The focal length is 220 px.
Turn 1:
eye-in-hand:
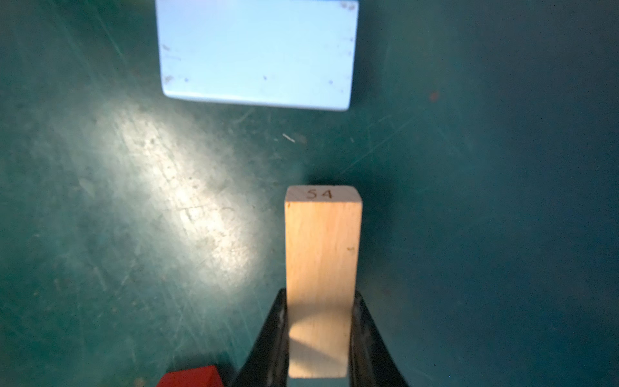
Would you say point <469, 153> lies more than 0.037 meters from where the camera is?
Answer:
Yes.
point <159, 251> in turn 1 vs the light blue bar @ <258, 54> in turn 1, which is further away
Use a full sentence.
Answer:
Of point <159, 251> in turn 1 and the light blue bar @ <258, 54> in turn 1, the more distant from the viewpoint is point <159, 251> in turn 1.
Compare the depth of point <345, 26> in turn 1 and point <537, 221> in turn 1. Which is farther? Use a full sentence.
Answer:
Between point <345, 26> in turn 1 and point <537, 221> in turn 1, the object deeper in the scene is point <537, 221> in turn 1.
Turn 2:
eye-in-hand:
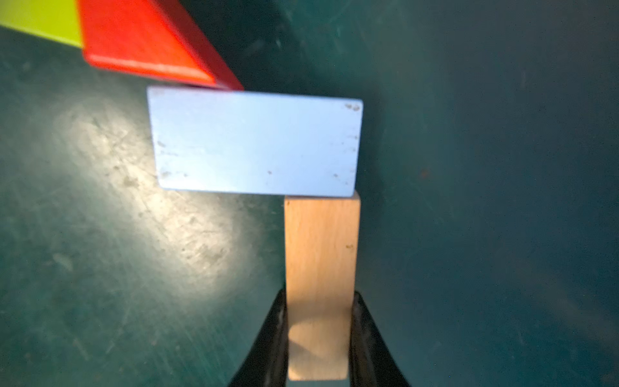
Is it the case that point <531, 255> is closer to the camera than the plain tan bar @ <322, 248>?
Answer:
No.
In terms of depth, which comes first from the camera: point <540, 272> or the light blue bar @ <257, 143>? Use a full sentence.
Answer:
Between point <540, 272> and the light blue bar @ <257, 143>, the one that comes first in depth is the light blue bar @ <257, 143>.
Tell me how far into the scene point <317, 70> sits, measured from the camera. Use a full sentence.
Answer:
From the viewpoint of this photo, point <317, 70> is 0.075 meters away.
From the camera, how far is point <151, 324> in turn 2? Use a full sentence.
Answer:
From the lens, point <151, 324> in turn 2 is about 0.096 meters away.
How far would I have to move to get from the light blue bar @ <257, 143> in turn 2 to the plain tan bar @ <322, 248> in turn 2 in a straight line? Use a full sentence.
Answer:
The distance separating the light blue bar @ <257, 143> in turn 2 and the plain tan bar @ <322, 248> in turn 2 is roughly 0.038 meters.
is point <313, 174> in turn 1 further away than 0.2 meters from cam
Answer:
No.
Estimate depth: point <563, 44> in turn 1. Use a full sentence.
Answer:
From where the picture was taken, point <563, 44> in turn 1 is about 0.076 meters away.
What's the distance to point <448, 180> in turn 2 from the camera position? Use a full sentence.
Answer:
From the look of it, point <448, 180> in turn 2 is 0.087 meters from the camera.
